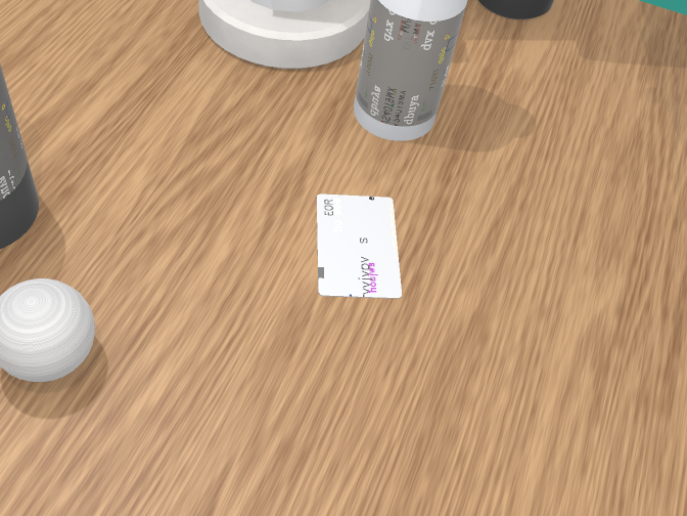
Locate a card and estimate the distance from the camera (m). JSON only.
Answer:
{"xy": [357, 247], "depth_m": 0.536}

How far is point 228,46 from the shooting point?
2.078 feet

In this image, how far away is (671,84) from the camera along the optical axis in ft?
2.23

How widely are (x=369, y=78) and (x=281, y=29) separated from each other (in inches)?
3.55

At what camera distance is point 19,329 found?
41.2 centimetres

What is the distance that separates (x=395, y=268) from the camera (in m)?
0.53

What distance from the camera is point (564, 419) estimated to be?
47.6 cm

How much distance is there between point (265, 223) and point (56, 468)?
20.4 centimetres

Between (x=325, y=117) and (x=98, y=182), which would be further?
(x=325, y=117)

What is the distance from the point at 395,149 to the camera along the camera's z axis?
1.958 feet

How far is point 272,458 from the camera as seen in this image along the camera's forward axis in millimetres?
441

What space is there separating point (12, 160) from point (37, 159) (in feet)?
0.28

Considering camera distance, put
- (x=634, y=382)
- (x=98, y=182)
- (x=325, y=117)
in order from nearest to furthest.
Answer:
(x=634, y=382) < (x=98, y=182) < (x=325, y=117)

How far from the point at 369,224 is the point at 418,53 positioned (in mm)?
119

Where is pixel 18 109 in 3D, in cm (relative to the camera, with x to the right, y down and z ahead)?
(-23.6, -10.8, 57.9)

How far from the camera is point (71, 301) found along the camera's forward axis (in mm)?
429

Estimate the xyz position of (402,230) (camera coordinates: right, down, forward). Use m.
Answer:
(0.040, -0.019, 0.550)

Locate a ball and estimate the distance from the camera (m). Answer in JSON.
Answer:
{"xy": [40, 330], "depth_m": 0.414}
